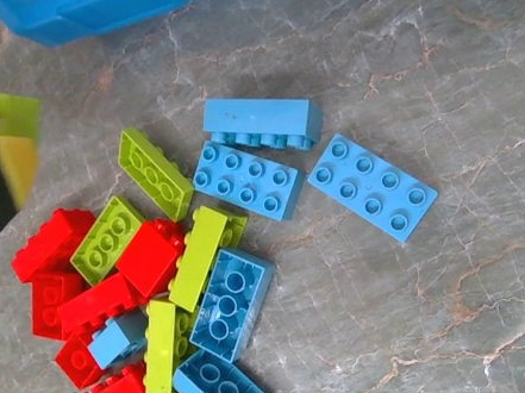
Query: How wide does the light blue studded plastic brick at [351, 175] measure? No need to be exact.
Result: 3 centimetres
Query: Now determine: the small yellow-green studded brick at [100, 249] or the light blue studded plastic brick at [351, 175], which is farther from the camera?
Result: The small yellow-green studded brick
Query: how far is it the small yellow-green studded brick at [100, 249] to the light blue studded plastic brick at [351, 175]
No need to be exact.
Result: 19 centimetres
